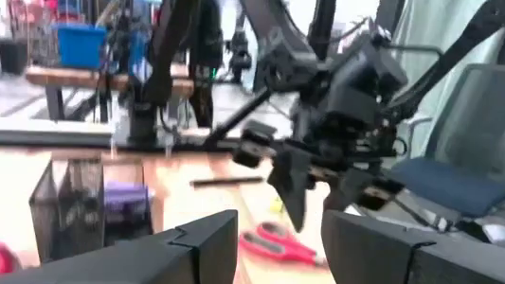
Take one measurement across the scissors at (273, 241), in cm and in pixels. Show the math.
Actual size: about 10.0 cm
Edge pixels: (243, 232), (317, 254)
Apparent size = sqrt((317 - 243)^2 + (254 - 232)^2) = 77 px
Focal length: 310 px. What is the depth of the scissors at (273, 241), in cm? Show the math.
Depth = focal length * actual size / apparent size = 310 * 10.0 / 77 = 40.3 cm
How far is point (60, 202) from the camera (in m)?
0.269
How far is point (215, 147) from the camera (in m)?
0.695
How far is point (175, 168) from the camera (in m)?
0.596
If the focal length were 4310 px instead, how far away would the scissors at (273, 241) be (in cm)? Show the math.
Depth = focal length * actual size / apparent size = 4310 * 10.0 / 77 = 559.7 cm
